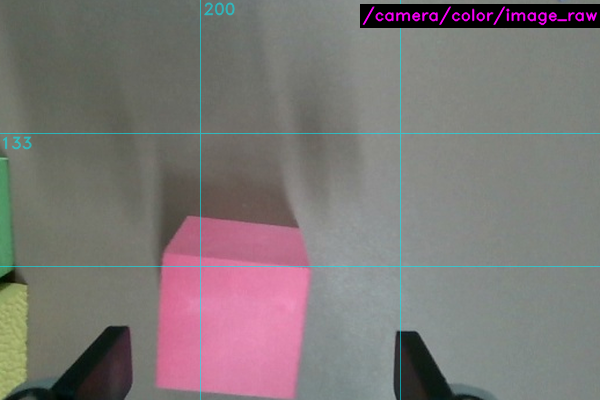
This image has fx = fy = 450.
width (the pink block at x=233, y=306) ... 5.8 cm
